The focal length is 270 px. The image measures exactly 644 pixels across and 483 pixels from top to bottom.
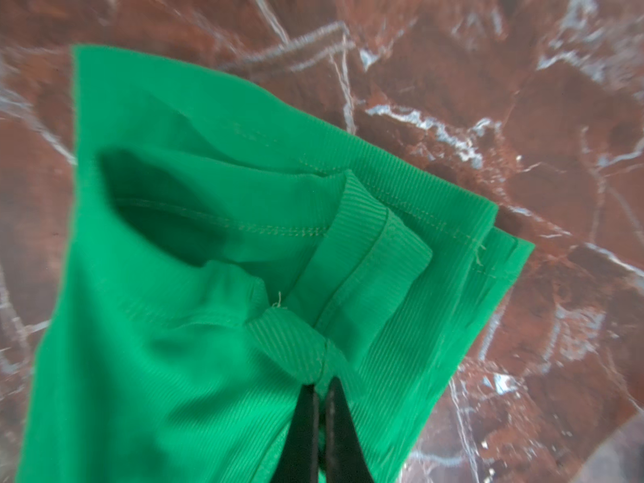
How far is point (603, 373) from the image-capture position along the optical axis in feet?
0.440

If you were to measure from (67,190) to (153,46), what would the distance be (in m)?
0.071

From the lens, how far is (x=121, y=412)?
0.120m

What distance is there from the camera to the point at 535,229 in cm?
12.4

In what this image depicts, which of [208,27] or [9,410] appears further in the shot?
[9,410]

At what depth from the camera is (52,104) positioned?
0.117m

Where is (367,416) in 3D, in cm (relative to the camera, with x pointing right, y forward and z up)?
(2.0, 12.1, -7.3)

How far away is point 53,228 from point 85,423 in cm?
8.2

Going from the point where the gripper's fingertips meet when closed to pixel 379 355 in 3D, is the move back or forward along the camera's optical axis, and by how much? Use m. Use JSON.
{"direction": "forward", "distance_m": 0.019}

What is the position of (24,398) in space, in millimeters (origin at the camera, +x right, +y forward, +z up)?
(-150, 136, -74)

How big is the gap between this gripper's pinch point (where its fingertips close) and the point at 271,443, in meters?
0.046

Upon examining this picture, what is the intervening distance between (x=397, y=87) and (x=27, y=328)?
20.3cm

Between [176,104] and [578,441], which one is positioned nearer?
[176,104]

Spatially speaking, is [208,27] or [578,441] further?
[578,441]

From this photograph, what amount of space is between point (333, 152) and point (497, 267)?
3.24 inches

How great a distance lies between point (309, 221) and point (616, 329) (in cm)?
15.6

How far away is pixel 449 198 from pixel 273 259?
0.076 m

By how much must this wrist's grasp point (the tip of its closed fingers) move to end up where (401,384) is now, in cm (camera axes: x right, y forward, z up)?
(3.4, 1.9, -0.6)

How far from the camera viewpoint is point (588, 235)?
0.409ft

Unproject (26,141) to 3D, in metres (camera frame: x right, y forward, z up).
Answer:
(-0.130, 0.119, 0.042)

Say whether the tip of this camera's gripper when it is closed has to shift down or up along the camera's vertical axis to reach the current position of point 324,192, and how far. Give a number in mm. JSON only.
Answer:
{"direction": "up", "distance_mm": 68}

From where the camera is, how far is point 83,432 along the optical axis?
0.117 metres

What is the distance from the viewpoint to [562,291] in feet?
0.421

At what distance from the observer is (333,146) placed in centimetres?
11.1

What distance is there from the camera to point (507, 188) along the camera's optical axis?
12.2cm
